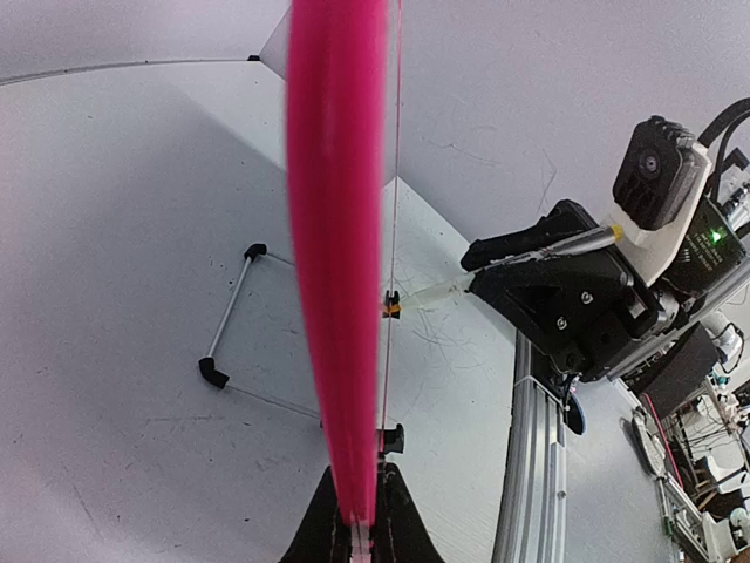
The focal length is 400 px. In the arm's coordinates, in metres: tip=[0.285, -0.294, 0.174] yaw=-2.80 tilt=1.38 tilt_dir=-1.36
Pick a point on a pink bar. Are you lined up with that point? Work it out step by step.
Pink bar: pixel (336, 231)
Where the gripper would land, going straight down: (200, 550)
Gap right in the picture: about -0.048 m, after correcting for the viewing angle (in raw pixels, the point is right of the landing spot)
Gap up in the picture: about -0.009 m, after correcting for the viewing angle (in raw pixels, the point is above the landing spot)
Picture right, in the arm's axes = (cos(yaw), sin(yaw)) = (cos(-2.80), sin(-2.80)) = (-0.942, -0.335)
Picture up, in the arm's axes = (-sin(yaw), cos(yaw)) = (0.335, -0.942)
Move = gap right * picture right + gap up * picture up = -0.048 * (-0.942, -0.335) + (-0.009) * (0.335, -0.942) = (0.042, 0.025) m
Target = tip + move = (0.285, -0.294) + (0.042, 0.025) = (0.327, -0.269) m
Length of the move = sqrt(0.042^2 + 0.025^2) = 0.049 m
Lined up (within 0.02 m)? 0.049 >= 0.02, so no
